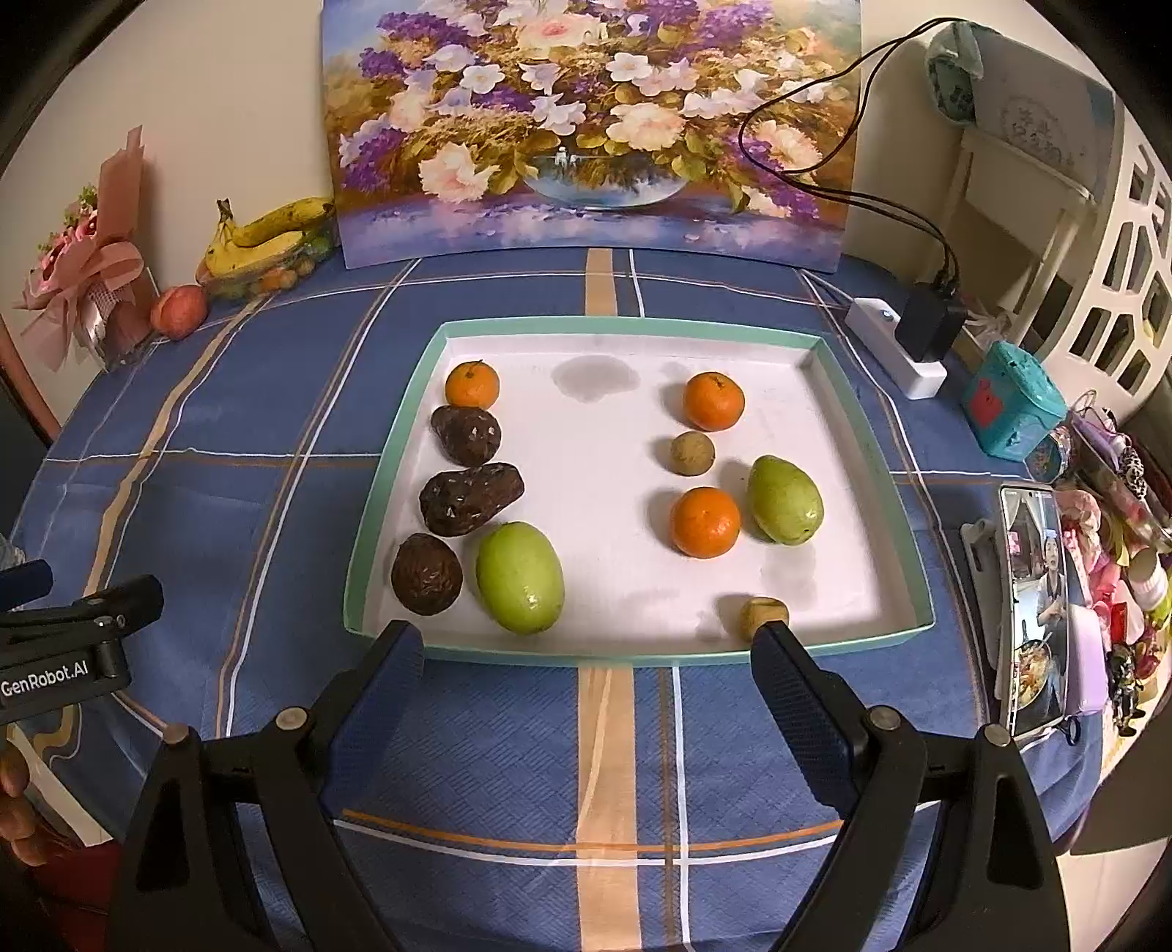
Query: Set the gripper width for the green fruit at (518, 570): how wide is it, in cm?
Result: 3.7cm.
Query: Quick check: how far is the green fruit at (518, 570) from the flower painting at (482, 124), in cm?
Result: 44.2cm.
Query: From the camera, how far is the tray, in cm?
Result: 28.5cm.
Query: What's the camera's distance to the green fruit at (518, 570), in cm?
Result: 18.6cm.
